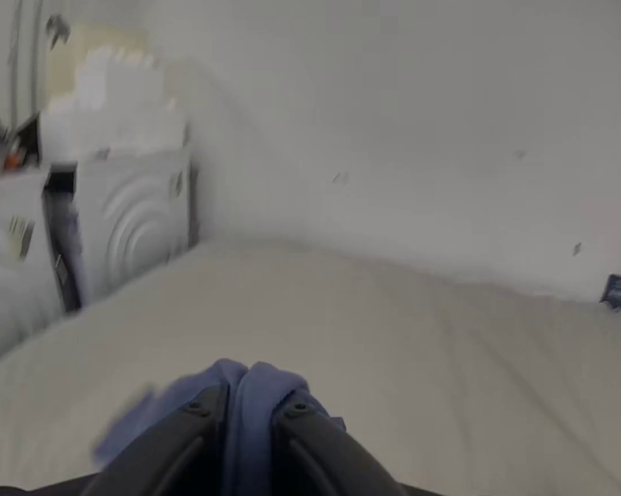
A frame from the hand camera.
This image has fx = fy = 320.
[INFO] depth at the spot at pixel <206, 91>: 1.220 m
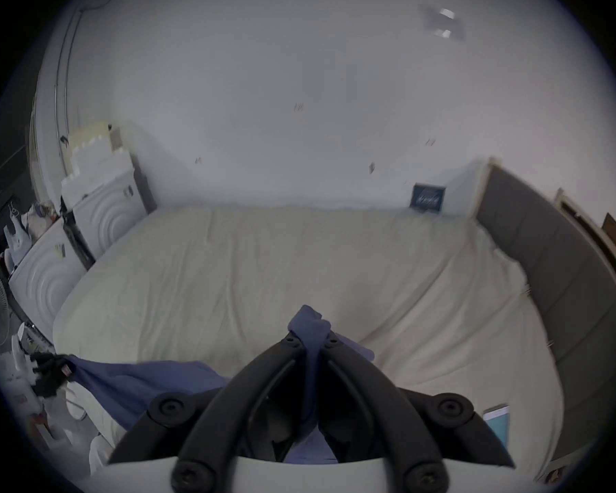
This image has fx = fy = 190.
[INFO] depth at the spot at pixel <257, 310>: 0.470 m
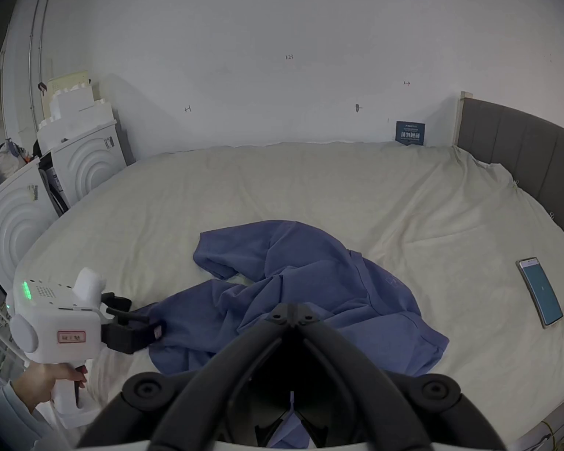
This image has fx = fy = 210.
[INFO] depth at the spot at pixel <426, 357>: 0.172 m
